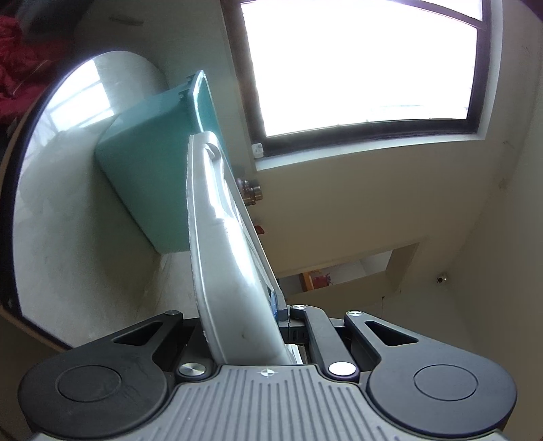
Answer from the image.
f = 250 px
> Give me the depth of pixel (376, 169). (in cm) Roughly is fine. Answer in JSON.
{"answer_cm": 120}
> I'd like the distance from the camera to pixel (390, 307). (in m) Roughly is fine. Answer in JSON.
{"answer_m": 2.59}
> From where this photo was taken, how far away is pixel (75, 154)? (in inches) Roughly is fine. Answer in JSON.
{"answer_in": 10}
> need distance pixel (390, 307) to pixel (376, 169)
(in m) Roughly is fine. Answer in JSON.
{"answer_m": 1.99}
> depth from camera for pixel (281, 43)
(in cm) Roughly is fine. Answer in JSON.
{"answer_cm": 84}
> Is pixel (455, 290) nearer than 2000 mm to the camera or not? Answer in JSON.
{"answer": false}
